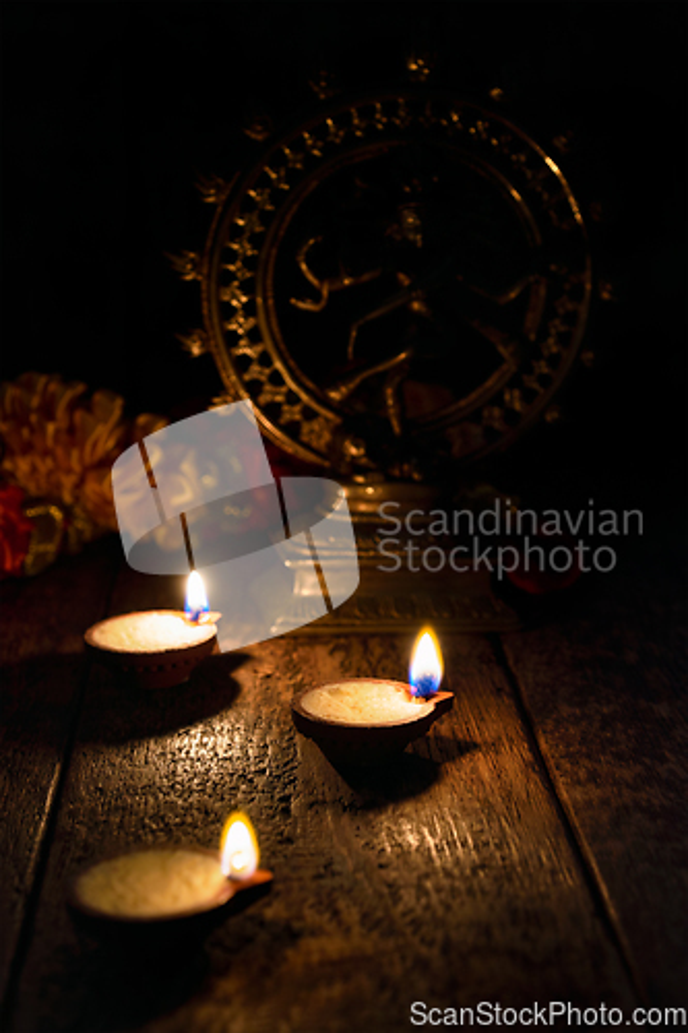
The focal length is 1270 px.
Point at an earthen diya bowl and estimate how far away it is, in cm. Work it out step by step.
Position in the image: (164, 922)
Edges: (77, 926), (263, 893)
Apparent size = sqrt((263 - 77)^2 + (926 - 893)^2) = 189 px
Real size: about 6.4 cm
Depth = focal length * real size / apparent size = 1270 * 6.4 / 189 = 43.0 cm
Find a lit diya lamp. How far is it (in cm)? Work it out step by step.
Position in the image: (168, 887)
Edges: (75, 914), (259, 860)
Apparent size = sqrt((259 - 75)^2 + (914 - 860)^2) = 192 px
Real size: about 6.7 cm
Depth = focal length * real size / apparent size = 1270 * 6.7 / 192 = 44.3 cm
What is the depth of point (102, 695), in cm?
63.2
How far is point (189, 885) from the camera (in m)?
0.451
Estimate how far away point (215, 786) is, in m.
0.543
